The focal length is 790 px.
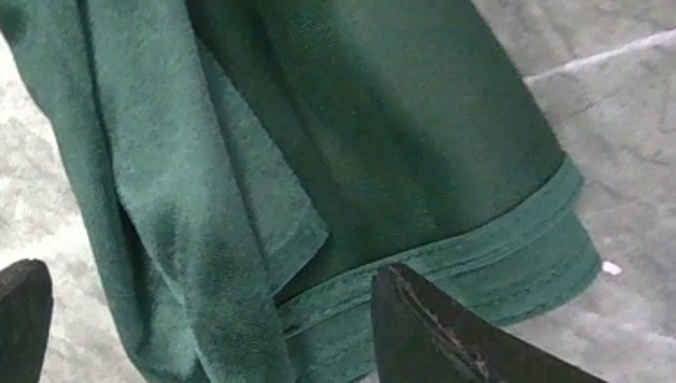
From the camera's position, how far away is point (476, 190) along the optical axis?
0.167m

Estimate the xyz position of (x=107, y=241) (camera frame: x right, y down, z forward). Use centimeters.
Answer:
(-5.4, 1.2, 17.9)

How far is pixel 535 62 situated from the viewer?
0.180m

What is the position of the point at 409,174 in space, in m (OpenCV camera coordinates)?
(0.015, -0.004, 0.173)

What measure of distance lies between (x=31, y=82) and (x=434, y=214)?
0.099 meters

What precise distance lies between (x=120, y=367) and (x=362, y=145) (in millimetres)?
98

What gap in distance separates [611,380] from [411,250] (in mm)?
66

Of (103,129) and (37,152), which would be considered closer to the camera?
(103,129)

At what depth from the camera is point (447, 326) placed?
0.351ft

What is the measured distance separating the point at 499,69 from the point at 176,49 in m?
0.069

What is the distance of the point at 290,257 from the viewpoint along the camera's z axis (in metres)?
0.181

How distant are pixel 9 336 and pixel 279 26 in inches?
3.55

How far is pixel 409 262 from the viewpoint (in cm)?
17.3

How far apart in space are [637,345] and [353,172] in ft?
0.266

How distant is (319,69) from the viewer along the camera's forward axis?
0.567ft

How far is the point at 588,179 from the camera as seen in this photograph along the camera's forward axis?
0.186 meters

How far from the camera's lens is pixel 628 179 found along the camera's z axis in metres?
0.185

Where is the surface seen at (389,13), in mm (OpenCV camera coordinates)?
(10, -37, 164)

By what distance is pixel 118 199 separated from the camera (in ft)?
0.588
